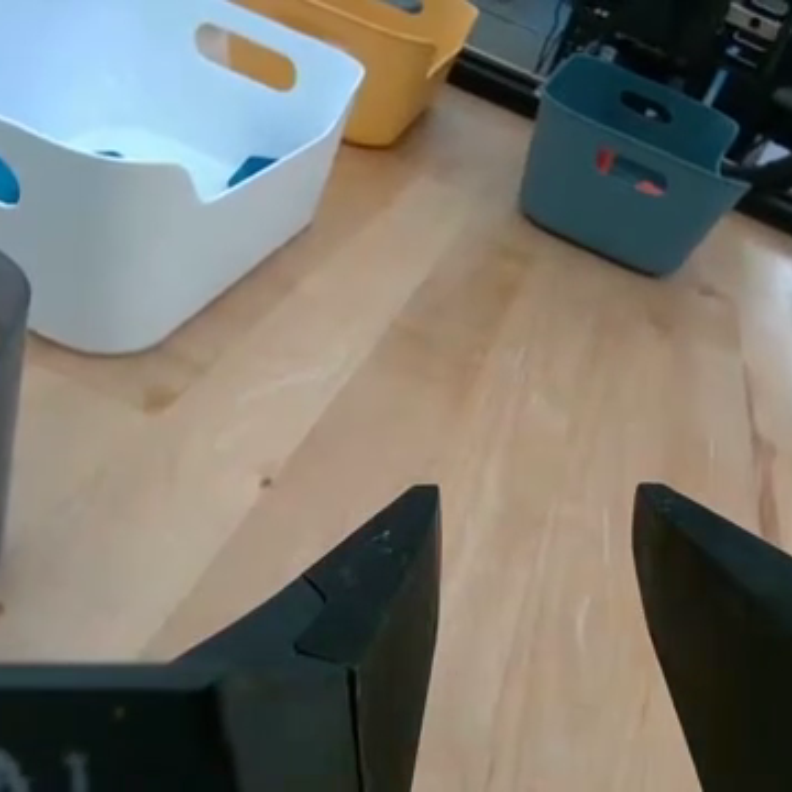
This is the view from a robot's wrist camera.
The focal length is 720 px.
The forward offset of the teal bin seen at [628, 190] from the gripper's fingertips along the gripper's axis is 36.0 centimeters.
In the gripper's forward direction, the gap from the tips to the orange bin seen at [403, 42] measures 38.1 centimeters.
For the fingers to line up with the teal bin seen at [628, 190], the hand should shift 8.8 centimeters to the right.
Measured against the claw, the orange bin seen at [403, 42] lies left.
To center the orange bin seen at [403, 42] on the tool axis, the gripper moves 4.9 centimeters to the left and 11.4 centimeters up.
